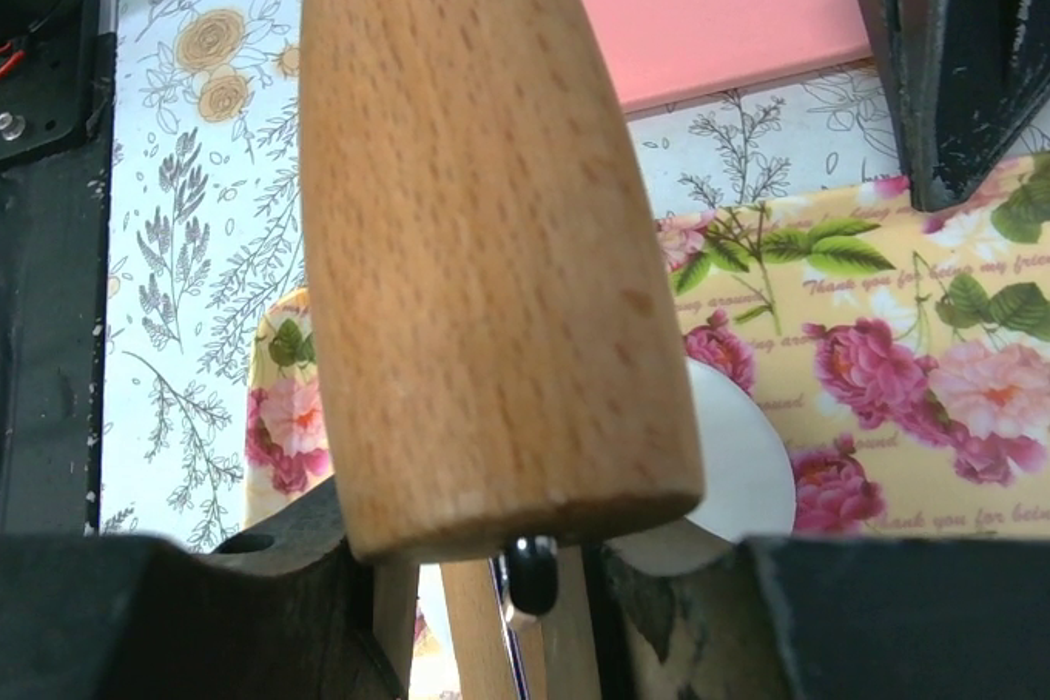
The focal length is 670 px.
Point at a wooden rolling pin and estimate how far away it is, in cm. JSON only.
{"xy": [486, 253], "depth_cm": 7.1}
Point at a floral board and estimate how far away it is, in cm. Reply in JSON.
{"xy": [933, 361], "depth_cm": 20.1}
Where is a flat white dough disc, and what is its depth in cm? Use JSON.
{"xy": [736, 477], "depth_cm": 19.7}
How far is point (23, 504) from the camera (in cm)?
26.5
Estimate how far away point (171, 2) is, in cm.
35.1
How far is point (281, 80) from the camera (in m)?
0.312
